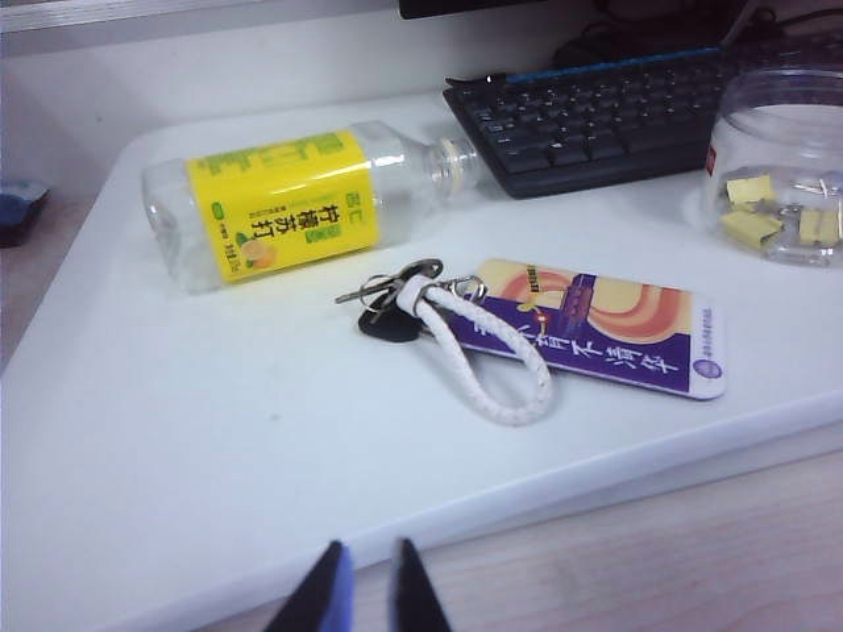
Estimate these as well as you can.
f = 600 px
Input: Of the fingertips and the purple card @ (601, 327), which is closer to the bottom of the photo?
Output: The fingertips are closer to the bottom edge than the purple card @ (601, 327).
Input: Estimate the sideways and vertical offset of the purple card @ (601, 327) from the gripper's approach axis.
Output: It's 79 millimeters to the right and 47 millimeters down in the gripper's frame.
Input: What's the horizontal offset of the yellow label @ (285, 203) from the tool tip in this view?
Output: Close to 65 millimeters to the left.
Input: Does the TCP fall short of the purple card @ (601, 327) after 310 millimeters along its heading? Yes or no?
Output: no
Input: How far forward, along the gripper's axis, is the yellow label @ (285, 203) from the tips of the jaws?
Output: It's 217 millimeters.
